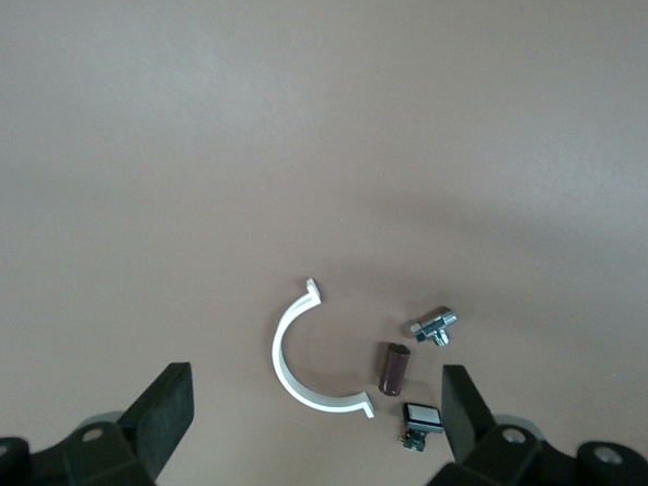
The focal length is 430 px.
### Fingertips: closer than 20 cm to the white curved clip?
No.

